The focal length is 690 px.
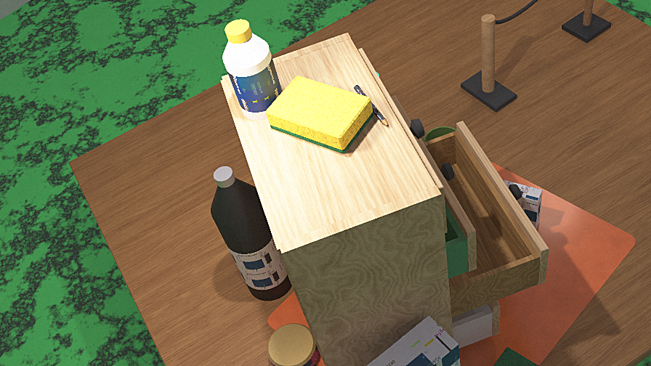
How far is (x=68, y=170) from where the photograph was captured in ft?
8.401

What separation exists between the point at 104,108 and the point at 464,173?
193.3cm

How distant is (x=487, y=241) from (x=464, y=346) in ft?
0.594

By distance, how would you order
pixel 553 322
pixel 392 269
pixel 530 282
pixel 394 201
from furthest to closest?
pixel 553 322 → pixel 530 282 → pixel 392 269 → pixel 394 201

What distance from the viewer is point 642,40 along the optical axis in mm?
1521

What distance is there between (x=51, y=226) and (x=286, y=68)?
67.38 inches

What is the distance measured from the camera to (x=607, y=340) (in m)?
1.106

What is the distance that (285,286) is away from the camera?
4.127 feet

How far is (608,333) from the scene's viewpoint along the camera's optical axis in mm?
1114

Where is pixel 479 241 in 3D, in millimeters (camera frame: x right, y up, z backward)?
(247, -94, -1116)

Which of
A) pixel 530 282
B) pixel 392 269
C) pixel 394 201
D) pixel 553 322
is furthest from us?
pixel 553 322

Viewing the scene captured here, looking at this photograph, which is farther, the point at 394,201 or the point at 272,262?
the point at 272,262

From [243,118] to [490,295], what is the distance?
0.452m

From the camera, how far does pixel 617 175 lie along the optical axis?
51.41 inches

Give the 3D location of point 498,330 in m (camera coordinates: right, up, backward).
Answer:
(0.279, -0.239, -1.120)

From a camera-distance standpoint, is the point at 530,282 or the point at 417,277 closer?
the point at 417,277

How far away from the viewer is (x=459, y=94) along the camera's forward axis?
151.6 centimetres

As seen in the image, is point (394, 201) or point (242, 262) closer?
point (394, 201)

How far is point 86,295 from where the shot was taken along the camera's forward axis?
217.8cm

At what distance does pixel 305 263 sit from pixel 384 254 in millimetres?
101

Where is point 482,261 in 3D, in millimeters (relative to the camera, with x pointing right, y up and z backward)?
(248, -124, -1091)

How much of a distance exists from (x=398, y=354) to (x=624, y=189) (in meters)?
0.618

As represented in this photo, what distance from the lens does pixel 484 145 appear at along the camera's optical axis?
1410 millimetres
